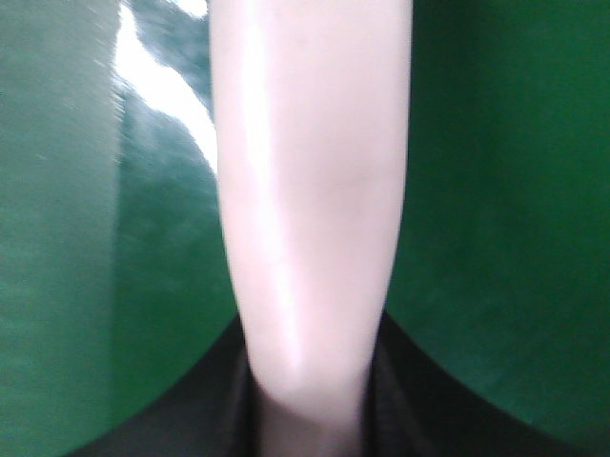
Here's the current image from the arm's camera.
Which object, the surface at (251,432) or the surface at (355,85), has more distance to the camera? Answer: The surface at (355,85).
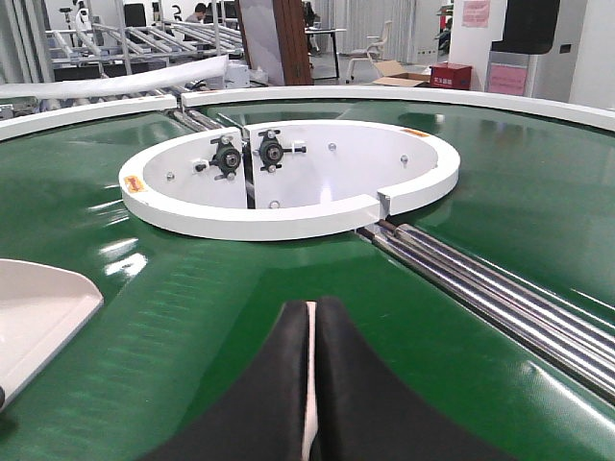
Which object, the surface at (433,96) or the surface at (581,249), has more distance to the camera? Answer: The surface at (433,96).
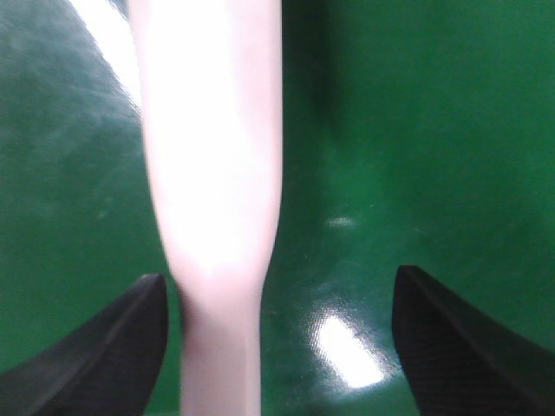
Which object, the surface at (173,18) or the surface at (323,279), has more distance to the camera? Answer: The surface at (323,279).
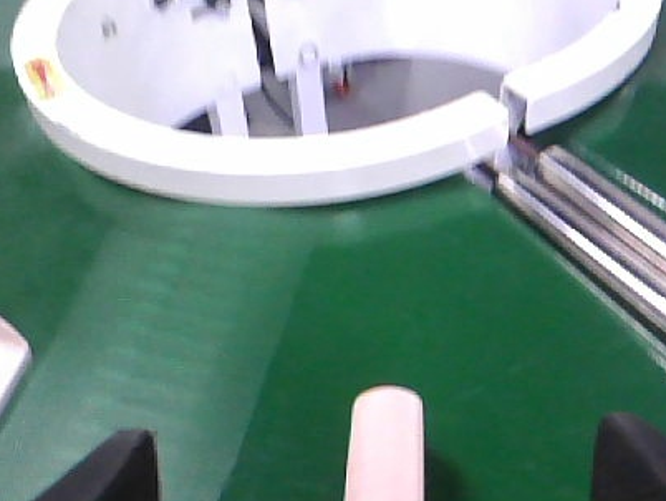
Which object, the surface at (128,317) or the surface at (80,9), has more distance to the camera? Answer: The surface at (80,9).
